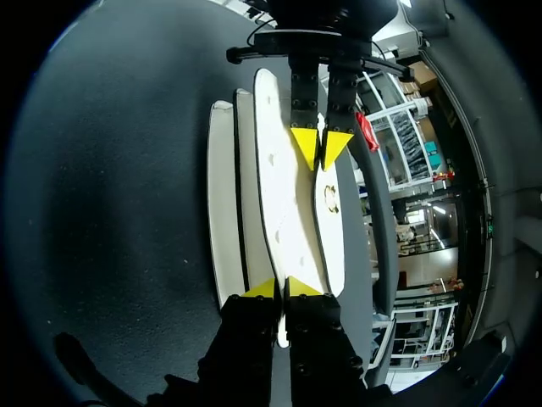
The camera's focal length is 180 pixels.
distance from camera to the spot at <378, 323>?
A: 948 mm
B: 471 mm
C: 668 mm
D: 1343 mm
D
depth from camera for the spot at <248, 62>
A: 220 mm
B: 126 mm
A
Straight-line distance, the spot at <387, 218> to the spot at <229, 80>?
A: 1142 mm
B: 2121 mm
A
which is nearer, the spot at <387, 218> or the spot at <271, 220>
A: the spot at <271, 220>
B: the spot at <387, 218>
A
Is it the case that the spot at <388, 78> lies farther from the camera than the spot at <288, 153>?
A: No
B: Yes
B
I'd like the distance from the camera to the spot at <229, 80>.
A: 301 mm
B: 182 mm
B
